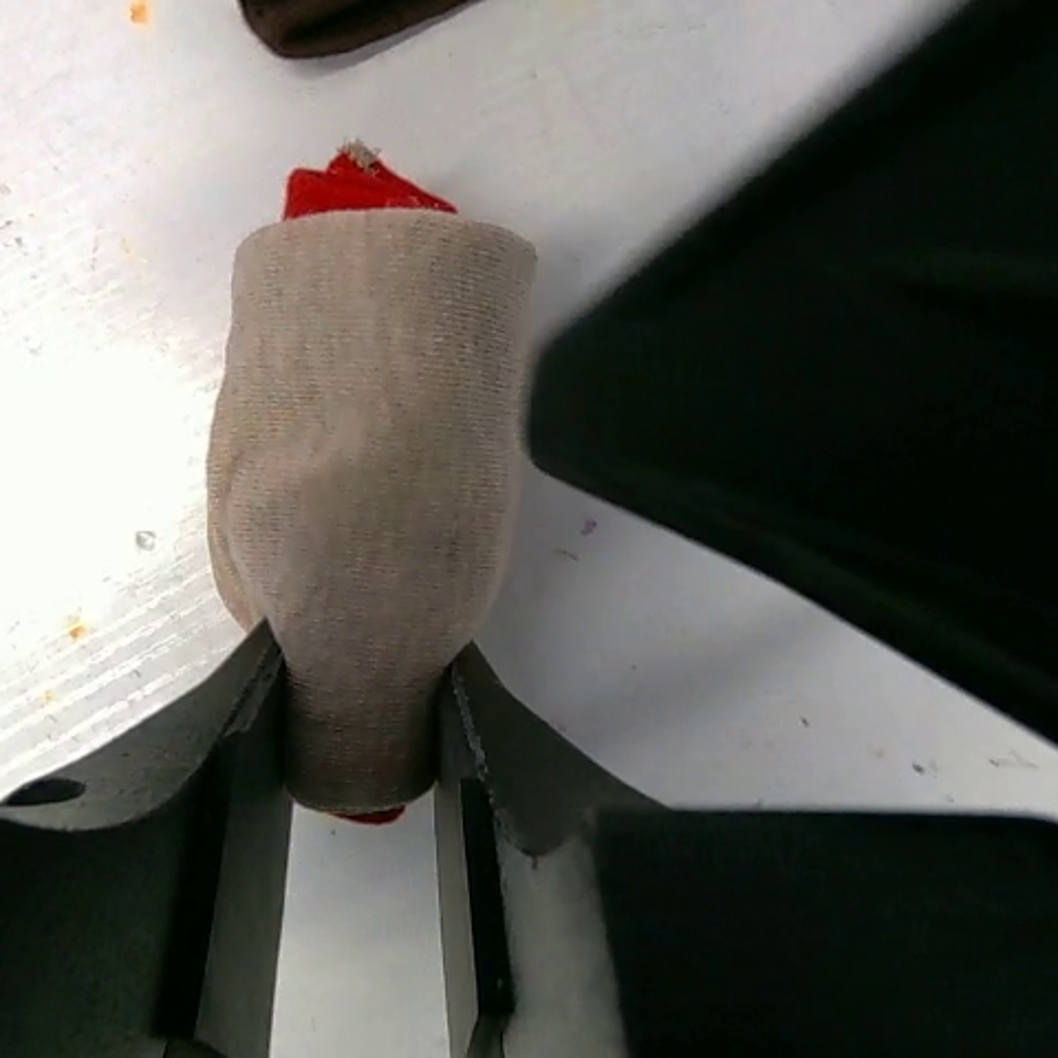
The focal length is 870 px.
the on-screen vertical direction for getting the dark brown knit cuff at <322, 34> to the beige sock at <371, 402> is down
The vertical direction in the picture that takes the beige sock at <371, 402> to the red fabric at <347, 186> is up.
